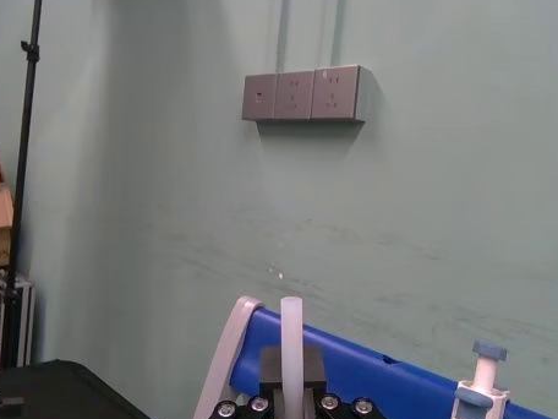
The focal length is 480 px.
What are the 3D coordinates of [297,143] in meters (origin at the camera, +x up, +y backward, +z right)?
(0.121, -0.888, 0.034)

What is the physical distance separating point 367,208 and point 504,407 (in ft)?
1.687

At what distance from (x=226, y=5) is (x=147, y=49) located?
1.030 ft

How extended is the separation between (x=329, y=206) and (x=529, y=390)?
389 mm

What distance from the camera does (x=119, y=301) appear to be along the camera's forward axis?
4.299ft

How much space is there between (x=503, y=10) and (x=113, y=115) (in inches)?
41.22

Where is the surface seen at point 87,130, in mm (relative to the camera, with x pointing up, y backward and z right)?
(244, -1453, -590)

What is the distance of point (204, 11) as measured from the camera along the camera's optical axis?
107.5 cm

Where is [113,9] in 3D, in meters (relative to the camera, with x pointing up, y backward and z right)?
(0.583, -1.357, -0.483)

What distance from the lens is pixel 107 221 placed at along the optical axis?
1360 mm

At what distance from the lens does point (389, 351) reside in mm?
759

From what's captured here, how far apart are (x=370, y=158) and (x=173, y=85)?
0.591m

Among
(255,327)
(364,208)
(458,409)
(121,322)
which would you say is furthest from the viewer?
(121,322)

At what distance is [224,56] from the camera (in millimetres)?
1027

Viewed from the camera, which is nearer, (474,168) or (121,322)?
(474,168)

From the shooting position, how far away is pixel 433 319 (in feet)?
2.332

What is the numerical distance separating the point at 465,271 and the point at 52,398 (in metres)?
0.642

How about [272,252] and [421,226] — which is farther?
[272,252]

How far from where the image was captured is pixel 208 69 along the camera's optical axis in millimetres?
1062

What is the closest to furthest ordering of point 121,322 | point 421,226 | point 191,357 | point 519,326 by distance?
point 519,326
point 421,226
point 191,357
point 121,322

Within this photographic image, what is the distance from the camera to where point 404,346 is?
741 mm

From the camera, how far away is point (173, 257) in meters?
1.144

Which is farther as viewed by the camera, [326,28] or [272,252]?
[272,252]
